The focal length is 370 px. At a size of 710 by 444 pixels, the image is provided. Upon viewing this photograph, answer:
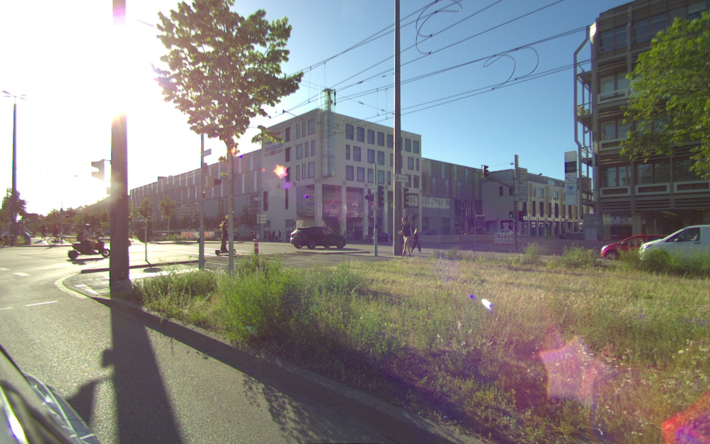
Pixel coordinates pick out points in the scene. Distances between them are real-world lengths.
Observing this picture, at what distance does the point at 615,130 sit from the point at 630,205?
6602 millimetres

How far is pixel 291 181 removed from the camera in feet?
213

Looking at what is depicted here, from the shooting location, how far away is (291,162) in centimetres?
6486

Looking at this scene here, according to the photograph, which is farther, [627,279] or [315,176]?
[315,176]

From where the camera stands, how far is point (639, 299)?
6.68m

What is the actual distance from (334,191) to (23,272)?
54.3 meters

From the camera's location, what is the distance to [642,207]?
1224 inches

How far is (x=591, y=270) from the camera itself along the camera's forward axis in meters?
10.9

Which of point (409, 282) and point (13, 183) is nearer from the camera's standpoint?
point (409, 282)

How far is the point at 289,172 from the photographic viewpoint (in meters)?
65.9

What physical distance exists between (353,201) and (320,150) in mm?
12727

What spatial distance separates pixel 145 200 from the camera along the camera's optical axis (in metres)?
57.5

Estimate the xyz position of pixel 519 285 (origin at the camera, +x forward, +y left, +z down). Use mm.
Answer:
(8492, -3920, 1446)

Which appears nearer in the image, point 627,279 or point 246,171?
point 627,279

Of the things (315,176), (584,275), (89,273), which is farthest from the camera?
(315,176)

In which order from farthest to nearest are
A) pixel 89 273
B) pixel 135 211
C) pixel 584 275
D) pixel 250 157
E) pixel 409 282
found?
pixel 250 157 → pixel 135 211 → pixel 89 273 → pixel 584 275 → pixel 409 282

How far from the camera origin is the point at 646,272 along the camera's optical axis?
1106 cm

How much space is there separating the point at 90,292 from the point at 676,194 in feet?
127

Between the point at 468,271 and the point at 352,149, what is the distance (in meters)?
55.0

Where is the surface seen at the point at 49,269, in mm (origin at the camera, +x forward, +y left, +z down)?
(13854, 11256, 1792)

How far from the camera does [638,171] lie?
104 ft

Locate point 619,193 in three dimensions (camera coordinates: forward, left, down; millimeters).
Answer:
(32302, -23690, -2287)

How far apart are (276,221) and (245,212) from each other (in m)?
6.05
